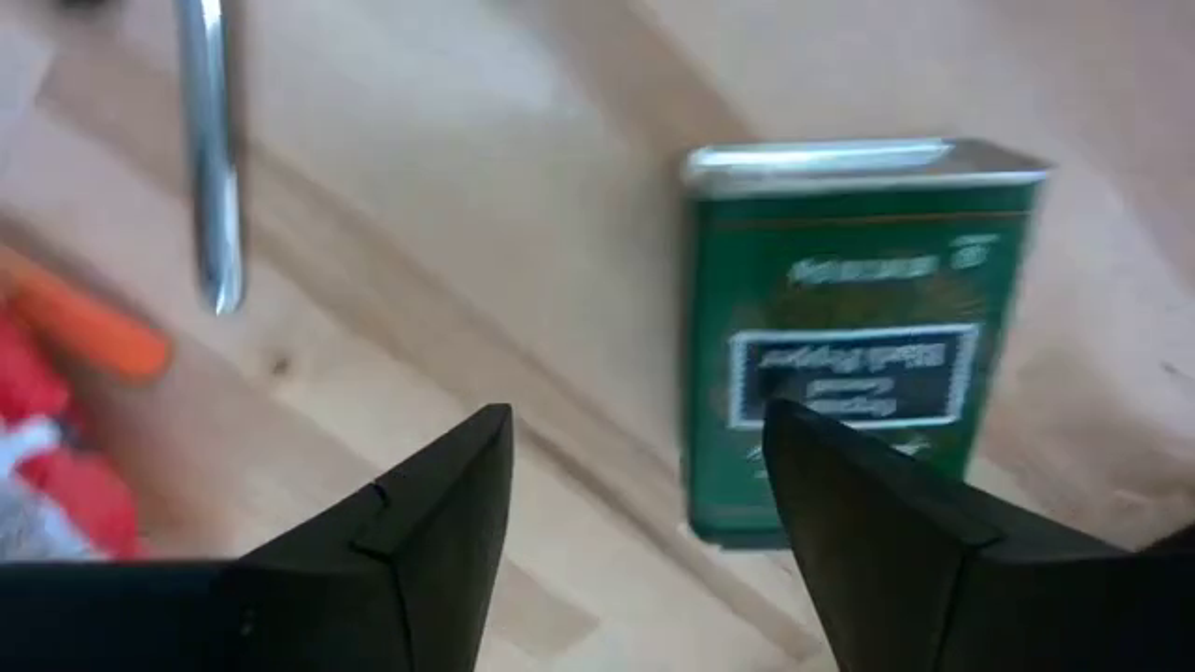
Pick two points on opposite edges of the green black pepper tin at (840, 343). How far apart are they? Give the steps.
Real size ≈ 5.5 cm
Opposite edges: (689, 344), (999, 342)
Size in the image = √((999 - 689)² + (344 - 342)²) = 310 px
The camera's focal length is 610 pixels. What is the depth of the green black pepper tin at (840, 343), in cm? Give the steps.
Distance = focal length · real size / size in the image = 610 · 5.5 / 310 = 10.8 cm
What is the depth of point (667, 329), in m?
0.145
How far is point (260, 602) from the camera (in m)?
0.038
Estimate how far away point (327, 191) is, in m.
0.136
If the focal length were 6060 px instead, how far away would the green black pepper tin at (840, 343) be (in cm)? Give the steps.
Distance = focal length · real size / size in the image = 6060 · 5.5 / 310 = 107.5 cm
